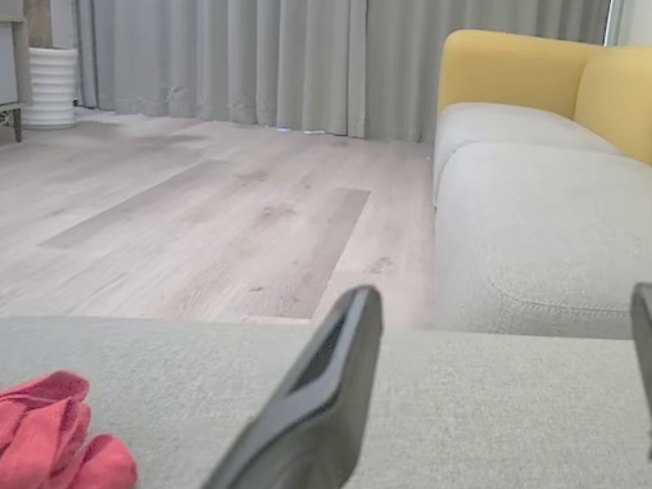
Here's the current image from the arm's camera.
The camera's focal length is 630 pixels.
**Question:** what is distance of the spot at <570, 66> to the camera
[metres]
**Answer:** Approx. 2.647 metres.

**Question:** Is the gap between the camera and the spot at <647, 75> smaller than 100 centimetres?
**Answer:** No.

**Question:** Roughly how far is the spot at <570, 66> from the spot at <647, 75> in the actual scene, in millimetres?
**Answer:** Approx. 947 millimetres.

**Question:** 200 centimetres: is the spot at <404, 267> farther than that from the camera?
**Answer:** No.

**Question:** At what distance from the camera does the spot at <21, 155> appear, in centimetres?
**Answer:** Approx. 273.9 centimetres.

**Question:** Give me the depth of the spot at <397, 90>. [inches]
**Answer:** Approx. 144.6 inches.

